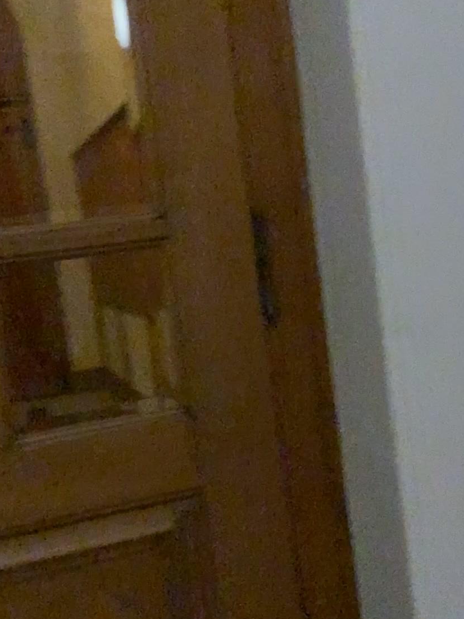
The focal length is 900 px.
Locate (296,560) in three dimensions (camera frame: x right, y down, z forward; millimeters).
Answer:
(128, 504, 1811)

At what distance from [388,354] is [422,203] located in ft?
0.89

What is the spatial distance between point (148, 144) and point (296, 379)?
1.77 feet

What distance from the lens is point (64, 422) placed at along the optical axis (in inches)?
65.0

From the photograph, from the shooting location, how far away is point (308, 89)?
163cm

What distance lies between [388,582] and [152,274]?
711mm

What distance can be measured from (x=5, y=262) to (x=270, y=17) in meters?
0.68

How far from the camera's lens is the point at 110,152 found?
5.46 ft

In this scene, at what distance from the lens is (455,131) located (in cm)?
158

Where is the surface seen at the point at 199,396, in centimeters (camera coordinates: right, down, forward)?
(-6, 17, 172)

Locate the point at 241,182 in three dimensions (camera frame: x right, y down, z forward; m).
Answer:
(0.02, -0.25, 1.74)

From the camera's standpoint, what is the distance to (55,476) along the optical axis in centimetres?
164

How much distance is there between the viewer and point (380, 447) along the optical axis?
160 cm

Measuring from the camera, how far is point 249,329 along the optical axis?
175cm

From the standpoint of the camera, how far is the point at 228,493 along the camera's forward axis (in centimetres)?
175

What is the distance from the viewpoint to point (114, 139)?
1664 mm
